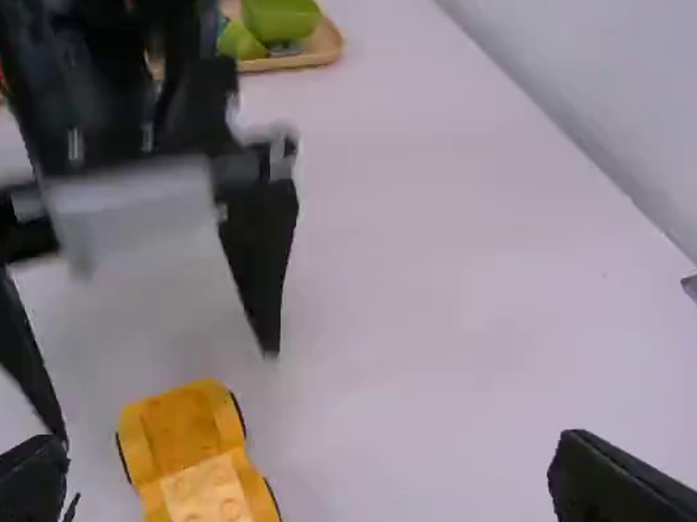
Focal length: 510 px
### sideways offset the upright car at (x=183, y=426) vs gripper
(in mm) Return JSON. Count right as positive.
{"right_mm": -62}

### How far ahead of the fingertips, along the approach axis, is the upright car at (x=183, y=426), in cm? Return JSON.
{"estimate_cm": 12.1}

